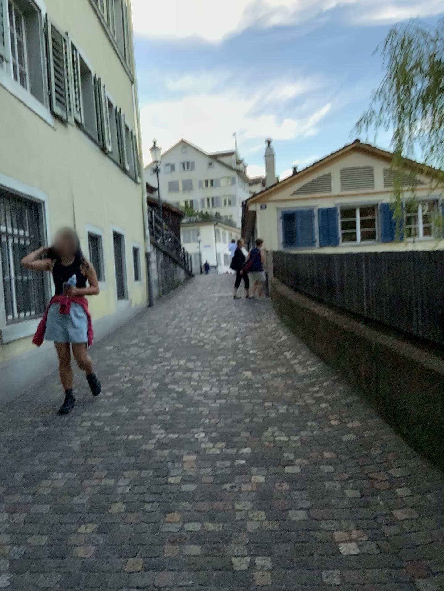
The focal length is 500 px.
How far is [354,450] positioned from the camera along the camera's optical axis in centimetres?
347

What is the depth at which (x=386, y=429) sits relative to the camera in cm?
375

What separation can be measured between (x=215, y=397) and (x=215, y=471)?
5.31 feet

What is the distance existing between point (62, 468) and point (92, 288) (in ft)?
5.86

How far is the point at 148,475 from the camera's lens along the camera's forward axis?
10.4 feet

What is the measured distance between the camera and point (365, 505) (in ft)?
9.06

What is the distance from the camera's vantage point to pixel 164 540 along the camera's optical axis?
248 cm

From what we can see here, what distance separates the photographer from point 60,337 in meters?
4.41

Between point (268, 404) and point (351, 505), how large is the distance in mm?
1830

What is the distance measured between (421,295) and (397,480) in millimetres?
1184

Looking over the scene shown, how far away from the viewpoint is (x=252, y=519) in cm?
266

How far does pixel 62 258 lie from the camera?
179 inches

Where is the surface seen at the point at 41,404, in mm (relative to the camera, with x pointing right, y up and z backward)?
(-1672, -1074, -4629)

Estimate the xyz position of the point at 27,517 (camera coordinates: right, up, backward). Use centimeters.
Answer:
(-106, -125, -272)

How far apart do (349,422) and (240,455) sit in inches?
40.2

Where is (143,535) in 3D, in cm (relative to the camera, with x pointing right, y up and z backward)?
(-39, -125, -252)

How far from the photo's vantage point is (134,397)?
4.89 meters
